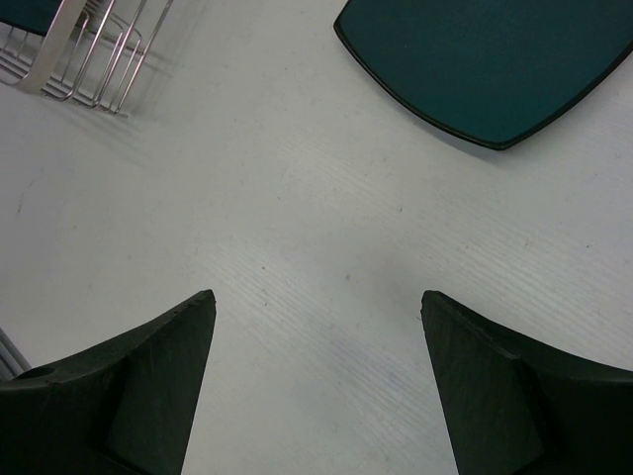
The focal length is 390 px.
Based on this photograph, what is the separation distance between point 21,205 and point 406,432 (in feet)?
1.544

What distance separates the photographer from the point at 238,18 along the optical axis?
1.202ft

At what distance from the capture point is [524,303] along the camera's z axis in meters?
0.250

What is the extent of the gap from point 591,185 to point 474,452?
0.217 m

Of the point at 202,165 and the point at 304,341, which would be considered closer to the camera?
the point at 304,341

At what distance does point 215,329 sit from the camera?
12.90 inches

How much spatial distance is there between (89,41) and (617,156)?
519 millimetres

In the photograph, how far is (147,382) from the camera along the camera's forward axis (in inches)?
3.63

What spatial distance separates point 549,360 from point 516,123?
7.95 inches

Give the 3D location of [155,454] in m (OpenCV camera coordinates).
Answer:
(-0.041, 0.053, 0.096)

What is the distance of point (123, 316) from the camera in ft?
1.198

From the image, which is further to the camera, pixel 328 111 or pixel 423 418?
pixel 328 111

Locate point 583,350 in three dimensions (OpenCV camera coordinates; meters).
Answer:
(0.160, 0.068, 0.235)

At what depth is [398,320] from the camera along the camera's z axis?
0.276 meters

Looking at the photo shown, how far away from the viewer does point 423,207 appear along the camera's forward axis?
28.1cm

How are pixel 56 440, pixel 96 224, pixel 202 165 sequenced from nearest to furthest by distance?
1. pixel 56 440
2. pixel 202 165
3. pixel 96 224

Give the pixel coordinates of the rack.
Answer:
(78,49)

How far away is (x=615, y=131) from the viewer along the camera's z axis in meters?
0.245

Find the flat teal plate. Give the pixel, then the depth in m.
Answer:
(495, 59), 0.249 m
